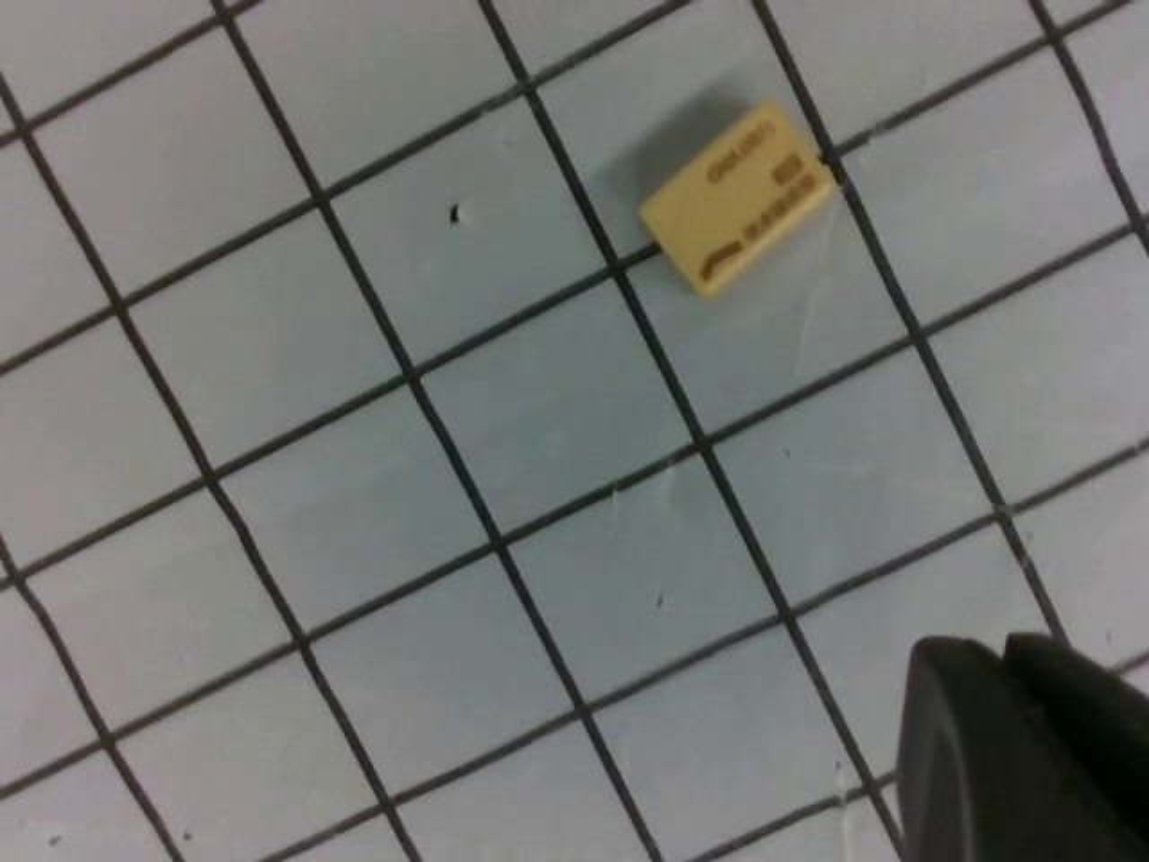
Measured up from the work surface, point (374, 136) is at 0.0 centimetres.
